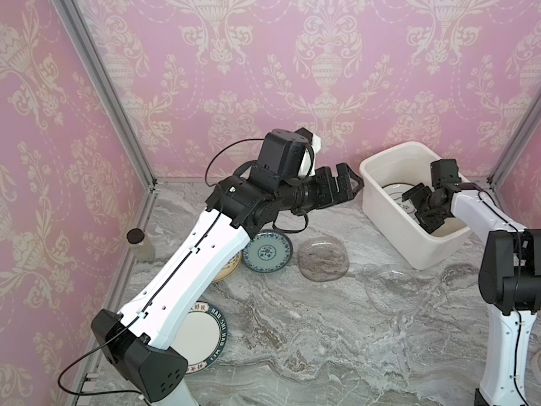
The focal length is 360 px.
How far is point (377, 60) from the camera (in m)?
0.948
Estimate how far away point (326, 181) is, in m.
0.607
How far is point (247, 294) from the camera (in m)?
0.967
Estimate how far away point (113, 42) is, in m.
0.912
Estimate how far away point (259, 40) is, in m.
0.905
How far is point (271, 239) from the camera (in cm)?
108.0
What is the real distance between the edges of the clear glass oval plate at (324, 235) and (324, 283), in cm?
14.9
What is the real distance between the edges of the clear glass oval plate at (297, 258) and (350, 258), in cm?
15.3
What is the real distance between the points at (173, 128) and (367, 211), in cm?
65.8
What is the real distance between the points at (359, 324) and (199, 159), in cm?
73.7
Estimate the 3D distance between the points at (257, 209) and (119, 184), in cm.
78.6
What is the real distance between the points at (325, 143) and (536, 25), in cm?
61.3
